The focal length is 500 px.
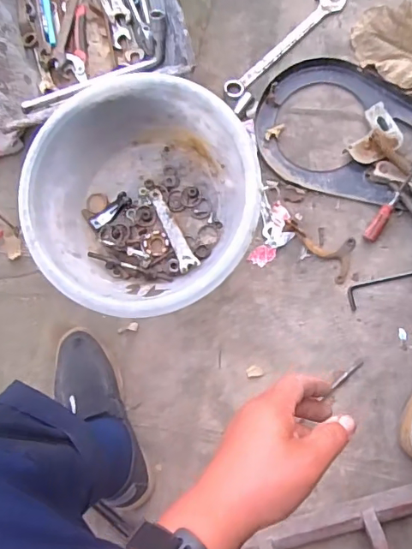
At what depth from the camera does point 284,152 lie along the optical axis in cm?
77.4

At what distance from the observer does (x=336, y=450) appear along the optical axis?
0.36m

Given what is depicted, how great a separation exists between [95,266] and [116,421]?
0.24m

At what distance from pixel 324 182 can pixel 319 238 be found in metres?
0.09

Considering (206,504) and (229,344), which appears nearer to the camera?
(206,504)

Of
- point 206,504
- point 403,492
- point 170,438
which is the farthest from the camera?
point 170,438

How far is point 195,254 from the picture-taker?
0.76m

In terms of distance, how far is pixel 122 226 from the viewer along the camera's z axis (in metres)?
0.78

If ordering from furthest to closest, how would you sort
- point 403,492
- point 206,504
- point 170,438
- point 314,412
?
point 170,438
point 403,492
point 314,412
point 206,504

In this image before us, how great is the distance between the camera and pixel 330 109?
2.563 feet

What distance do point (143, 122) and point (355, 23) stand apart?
36.6 centimetres

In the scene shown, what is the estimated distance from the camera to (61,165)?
73.5cm

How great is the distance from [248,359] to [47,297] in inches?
12.92

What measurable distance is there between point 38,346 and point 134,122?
1.260ft

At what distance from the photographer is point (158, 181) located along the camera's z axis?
2.574ft

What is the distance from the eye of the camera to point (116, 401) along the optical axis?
2.322ft

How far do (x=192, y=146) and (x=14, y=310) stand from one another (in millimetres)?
380

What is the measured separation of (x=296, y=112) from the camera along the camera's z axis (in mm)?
781

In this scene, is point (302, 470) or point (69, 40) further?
point (69, 40)

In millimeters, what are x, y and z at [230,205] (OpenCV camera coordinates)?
(38, -105, 754)

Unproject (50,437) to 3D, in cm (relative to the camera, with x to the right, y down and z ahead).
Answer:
(-16.2, 17.0, 52.3)

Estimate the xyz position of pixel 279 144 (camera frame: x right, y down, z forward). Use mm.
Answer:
(115, -203, 775)

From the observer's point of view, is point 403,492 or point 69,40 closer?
point 403,492
